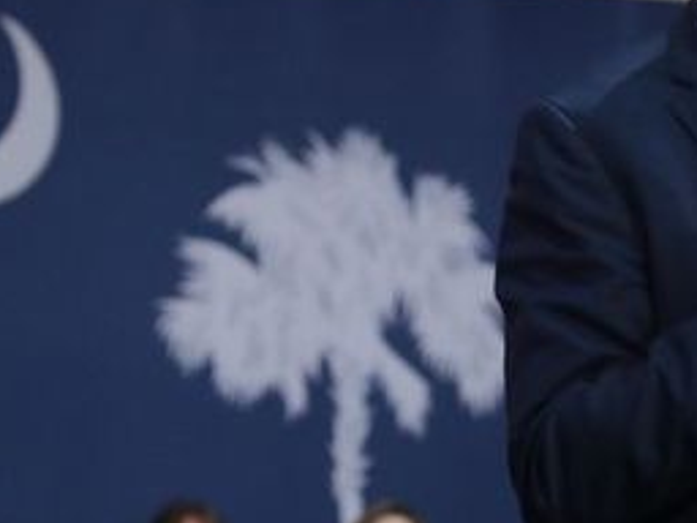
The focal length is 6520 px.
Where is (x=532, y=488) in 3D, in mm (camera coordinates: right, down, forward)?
(140, 173, 4966)

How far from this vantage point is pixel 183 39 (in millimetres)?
17152

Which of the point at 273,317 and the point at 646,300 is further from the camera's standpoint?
the point at 273,317

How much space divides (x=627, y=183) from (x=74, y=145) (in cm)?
1159

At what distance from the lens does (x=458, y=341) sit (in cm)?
1761

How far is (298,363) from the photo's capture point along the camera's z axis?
56.5 ft

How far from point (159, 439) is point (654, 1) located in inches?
117

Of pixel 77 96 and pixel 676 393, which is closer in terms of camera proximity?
pixel 676 393

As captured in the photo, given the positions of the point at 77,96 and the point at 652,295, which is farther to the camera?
the point at 77,96

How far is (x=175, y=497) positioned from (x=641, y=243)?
11.6m

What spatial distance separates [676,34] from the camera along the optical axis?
17.7ft

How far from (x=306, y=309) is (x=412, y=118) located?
2.58 ft

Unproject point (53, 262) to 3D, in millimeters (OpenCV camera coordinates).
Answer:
(-746, 3, 16482)

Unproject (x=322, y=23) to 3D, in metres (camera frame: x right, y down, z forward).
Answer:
(-0.07, -0.65, 17.67)

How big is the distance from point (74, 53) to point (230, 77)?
629mm

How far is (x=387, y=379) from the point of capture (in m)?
17.4

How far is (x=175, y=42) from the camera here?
674 inches

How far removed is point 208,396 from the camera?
16.9 metres

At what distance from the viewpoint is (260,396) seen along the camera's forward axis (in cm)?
1705

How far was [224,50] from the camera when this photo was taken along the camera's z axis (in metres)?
17.3

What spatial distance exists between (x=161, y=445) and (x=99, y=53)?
1.05 meters
